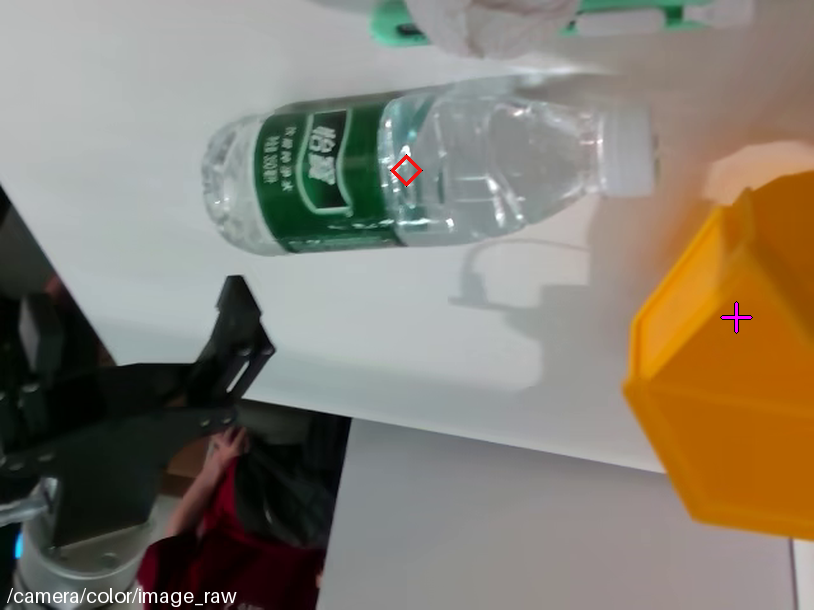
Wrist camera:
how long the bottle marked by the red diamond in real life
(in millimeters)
173
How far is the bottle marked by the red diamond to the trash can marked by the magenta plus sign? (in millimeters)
201
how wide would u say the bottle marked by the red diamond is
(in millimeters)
61
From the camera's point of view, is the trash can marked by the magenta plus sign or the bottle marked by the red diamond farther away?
trash can
